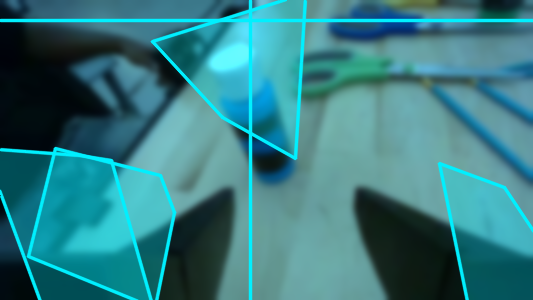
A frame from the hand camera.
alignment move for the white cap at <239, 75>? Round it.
Approximately 3cm left and 4cm up.
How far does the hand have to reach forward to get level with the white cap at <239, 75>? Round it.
6cm in the pointing direction.
